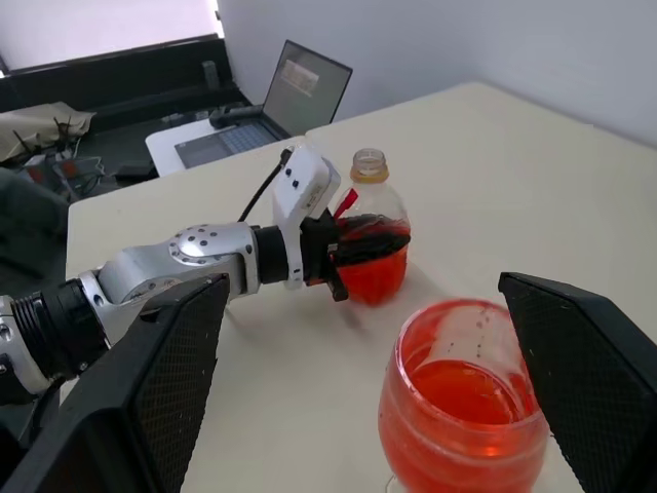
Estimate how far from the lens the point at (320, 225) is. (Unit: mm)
332 mm
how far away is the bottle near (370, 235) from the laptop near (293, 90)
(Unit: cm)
77.3 cm
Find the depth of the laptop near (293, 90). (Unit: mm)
1010 mm
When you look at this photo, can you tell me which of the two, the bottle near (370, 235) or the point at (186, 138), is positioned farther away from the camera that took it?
the point at (186, 138)
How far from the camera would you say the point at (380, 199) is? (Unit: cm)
34.4 cm
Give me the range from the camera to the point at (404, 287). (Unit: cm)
41.3 cm
